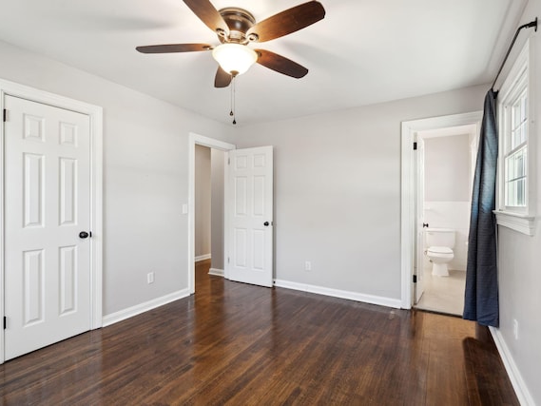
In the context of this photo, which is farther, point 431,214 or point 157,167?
point 431,214

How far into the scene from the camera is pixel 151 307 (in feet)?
10.8

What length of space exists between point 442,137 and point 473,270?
11.6ft

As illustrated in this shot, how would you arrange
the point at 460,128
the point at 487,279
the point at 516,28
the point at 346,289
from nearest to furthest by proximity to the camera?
the point at 516,28 < the point at 487,279 < the point at 346,289 < the point at 460,128

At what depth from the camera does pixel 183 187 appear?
3.70 metres

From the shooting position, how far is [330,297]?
375 centimetres

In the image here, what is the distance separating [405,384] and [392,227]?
1.83 meters

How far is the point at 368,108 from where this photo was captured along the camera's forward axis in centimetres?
357

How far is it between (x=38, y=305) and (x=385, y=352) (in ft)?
9.52

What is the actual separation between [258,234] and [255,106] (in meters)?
1.80

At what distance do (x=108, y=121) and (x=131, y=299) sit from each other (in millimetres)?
1881

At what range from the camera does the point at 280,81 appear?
2876 mm

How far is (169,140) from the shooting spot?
139 inches

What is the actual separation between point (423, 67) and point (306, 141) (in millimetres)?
1723

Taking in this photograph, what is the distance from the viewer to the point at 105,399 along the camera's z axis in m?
1.80

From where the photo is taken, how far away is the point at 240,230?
175 inches

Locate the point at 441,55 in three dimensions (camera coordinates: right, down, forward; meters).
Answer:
(1.41, -1.21, 2.37)

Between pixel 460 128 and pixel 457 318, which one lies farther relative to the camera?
pixel 460 128

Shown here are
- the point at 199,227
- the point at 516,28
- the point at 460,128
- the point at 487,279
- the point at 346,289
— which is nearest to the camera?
the point at 516,28

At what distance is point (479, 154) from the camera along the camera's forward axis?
104 inches

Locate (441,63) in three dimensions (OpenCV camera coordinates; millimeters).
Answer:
(1483, -1210, 2499)

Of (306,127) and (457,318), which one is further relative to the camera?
(306,127)

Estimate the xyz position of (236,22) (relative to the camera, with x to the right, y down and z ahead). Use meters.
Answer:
(-0.22, -1.15, 1.83)
